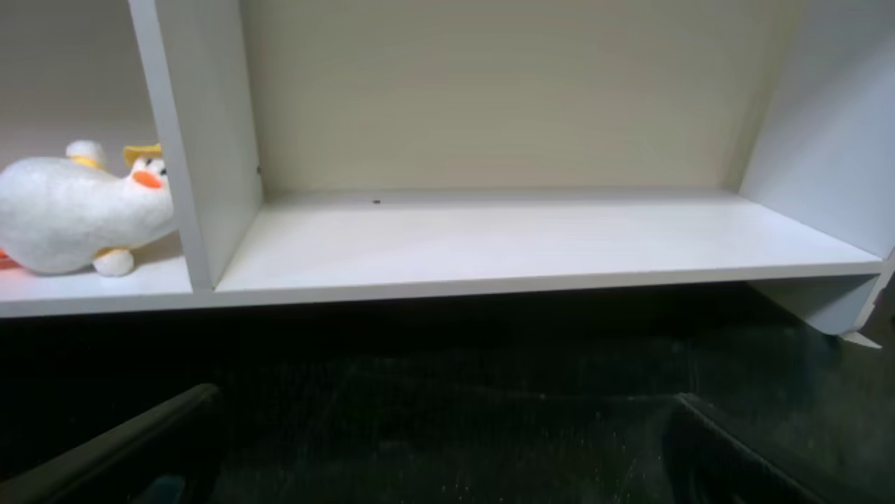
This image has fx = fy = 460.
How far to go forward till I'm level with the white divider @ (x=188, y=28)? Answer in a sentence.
I'd say 227 millimeters.

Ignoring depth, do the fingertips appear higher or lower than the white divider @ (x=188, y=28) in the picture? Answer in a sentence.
The fingertips are lower in the picture.

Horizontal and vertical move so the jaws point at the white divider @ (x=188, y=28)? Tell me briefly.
Approximately 158 millimeters left and 65 millimeters up.

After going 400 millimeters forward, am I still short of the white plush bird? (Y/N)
N

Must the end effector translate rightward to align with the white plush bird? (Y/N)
N

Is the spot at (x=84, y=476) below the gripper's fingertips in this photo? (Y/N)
Y.

